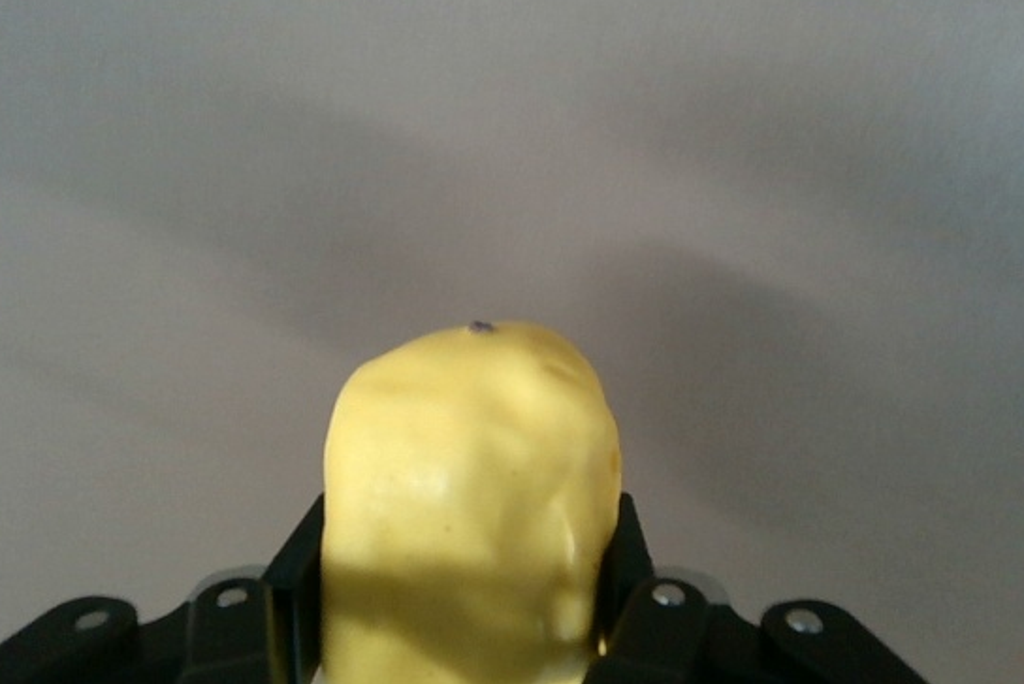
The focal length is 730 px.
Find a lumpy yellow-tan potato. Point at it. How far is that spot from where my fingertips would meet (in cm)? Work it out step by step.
Where the fingertips would meet: pixel (473, 561), depth ≈ 16.4 cm
Lumpy yellow-tan potato: pixel (473, 466), depth ≈ 12.8 cm
Ahead = object depth - fingertip depth = 12.8 - 16.4 = -3.6 cm
Right of the fingertips ≈ 0.2 cm
Down from the fingertips ≈ -3.0 cm
Straight-line distance = √(ahead² + right² + down²) = √((-3.6)² + 0.2² + (-3.0)²) = 4.7 cm
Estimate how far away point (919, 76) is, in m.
0.216
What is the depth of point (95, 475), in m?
0.350
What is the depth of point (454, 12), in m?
0.237
